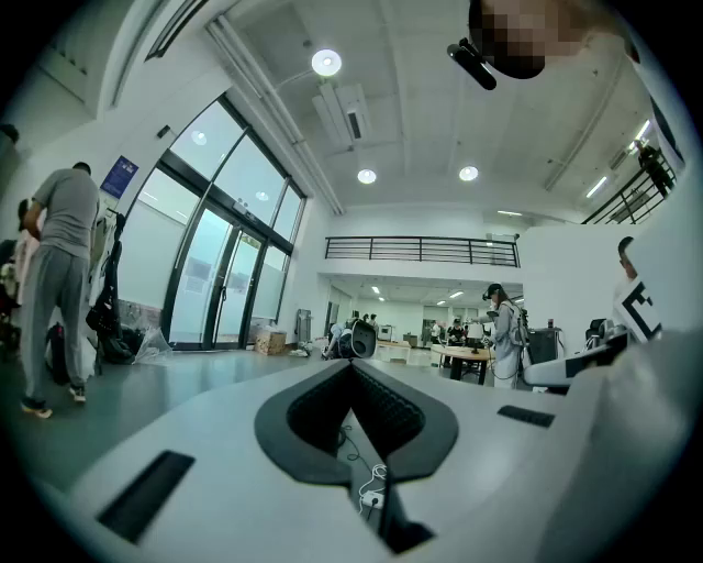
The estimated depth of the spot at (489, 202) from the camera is 185.7 in.
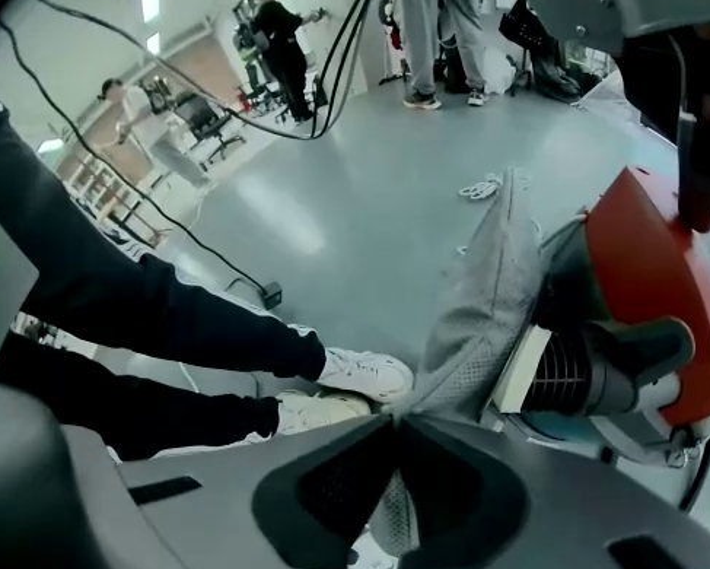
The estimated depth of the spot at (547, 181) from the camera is 24.2 in.
